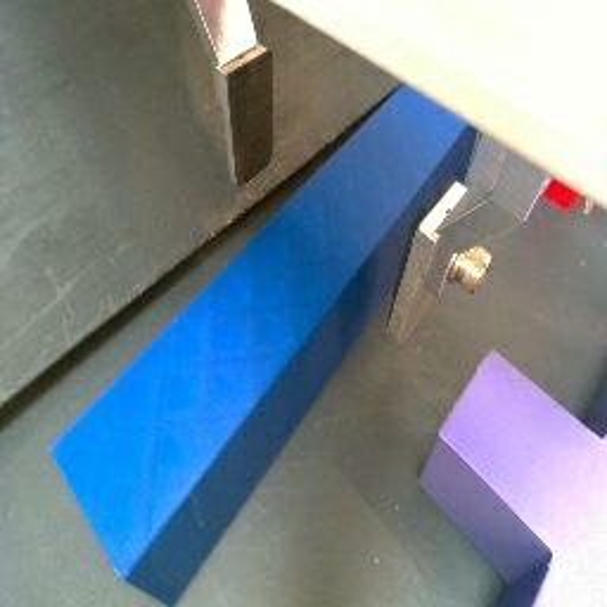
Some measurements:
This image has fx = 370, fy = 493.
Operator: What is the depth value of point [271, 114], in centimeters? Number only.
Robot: 16.8
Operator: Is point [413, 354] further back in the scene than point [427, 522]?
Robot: Yes.
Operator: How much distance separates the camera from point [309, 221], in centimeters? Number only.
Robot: 13.9
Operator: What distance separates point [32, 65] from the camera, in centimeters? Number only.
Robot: 14.4
